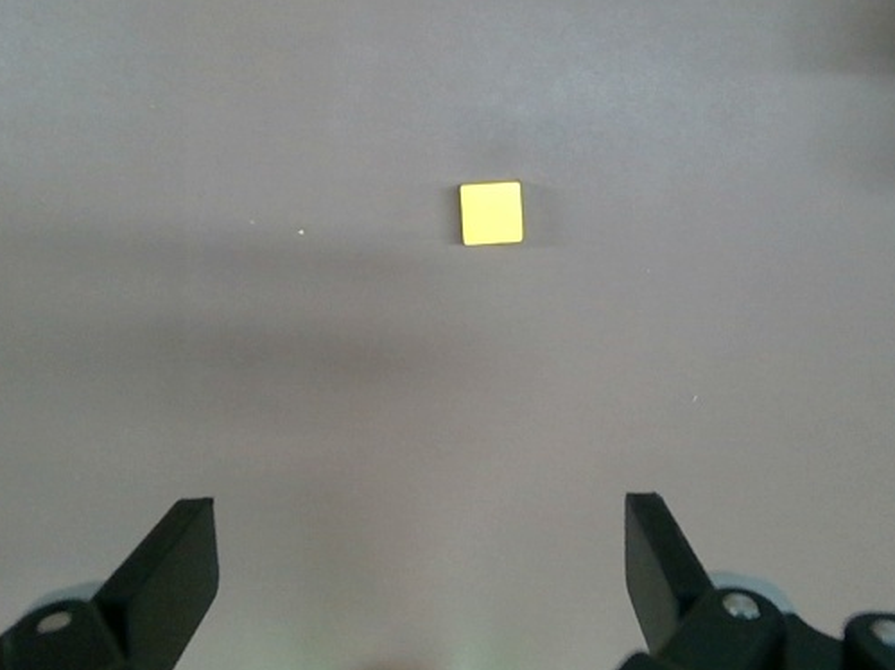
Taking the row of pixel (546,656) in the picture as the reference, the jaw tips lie above it.
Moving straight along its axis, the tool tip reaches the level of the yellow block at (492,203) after 16 inches.
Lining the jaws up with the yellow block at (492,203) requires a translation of 1 inch right and 2 inches up.
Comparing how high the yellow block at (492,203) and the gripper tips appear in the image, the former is higher.
